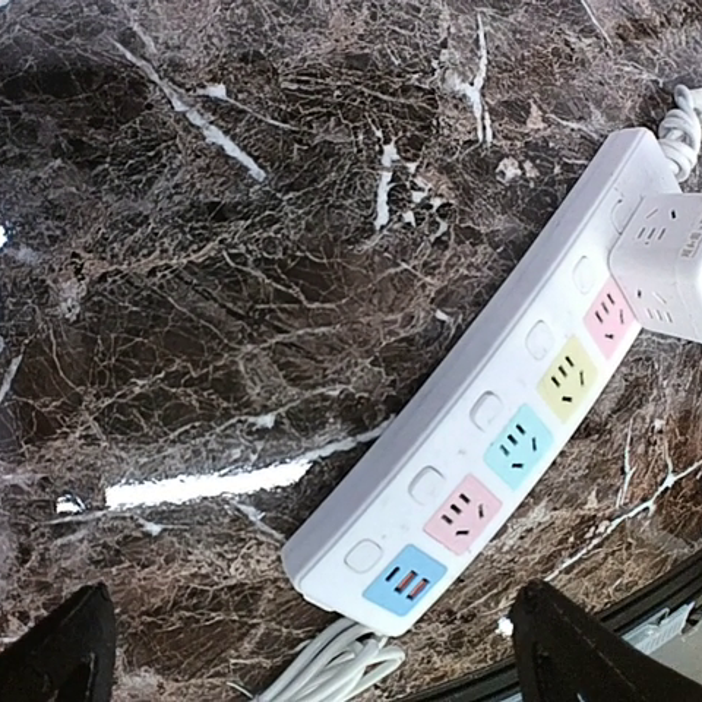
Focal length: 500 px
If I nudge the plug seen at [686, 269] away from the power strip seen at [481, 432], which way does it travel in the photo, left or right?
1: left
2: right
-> 2: right
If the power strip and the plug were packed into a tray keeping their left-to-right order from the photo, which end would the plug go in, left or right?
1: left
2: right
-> 2: right
